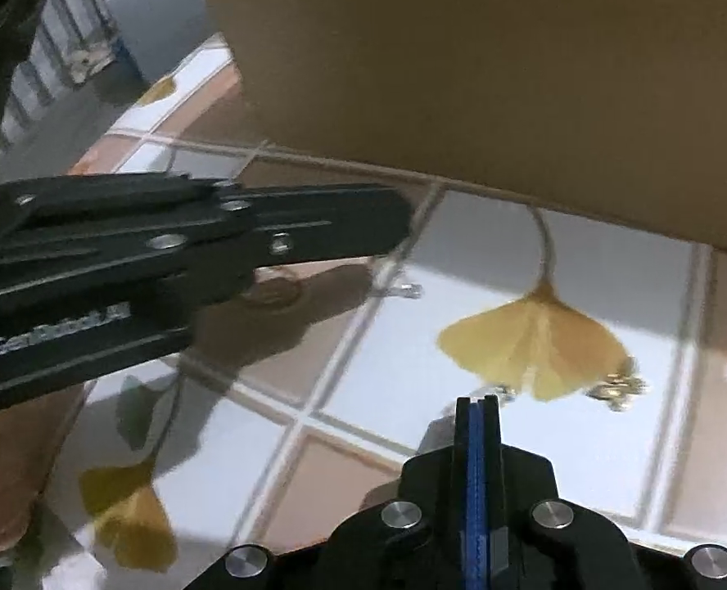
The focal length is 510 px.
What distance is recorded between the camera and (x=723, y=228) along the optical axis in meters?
0.12

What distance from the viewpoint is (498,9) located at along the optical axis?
108 millimetres

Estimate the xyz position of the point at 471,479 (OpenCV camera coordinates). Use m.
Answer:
(0.019, 0.034, 0.086)

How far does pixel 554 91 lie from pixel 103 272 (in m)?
0.12

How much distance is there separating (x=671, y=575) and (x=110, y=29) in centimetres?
253.4

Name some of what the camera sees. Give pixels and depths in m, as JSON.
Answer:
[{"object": "cardboard box", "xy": [634, 82], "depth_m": 0.102}]

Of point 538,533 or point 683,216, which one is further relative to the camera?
point 683,216

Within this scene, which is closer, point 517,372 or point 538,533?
point 538,533

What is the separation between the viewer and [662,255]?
5.28 inches

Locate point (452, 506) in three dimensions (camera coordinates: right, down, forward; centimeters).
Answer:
(1.4, 3.7, 8.1)

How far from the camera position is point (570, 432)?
11.5 centimetres

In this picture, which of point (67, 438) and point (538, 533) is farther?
point (67, 438)

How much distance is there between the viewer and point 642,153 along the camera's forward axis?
0.12m

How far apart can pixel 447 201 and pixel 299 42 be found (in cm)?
7.8

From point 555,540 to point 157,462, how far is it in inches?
5.00

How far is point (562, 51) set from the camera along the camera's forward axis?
10.8 cm

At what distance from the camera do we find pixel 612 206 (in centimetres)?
14.3

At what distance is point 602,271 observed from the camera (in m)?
0.14
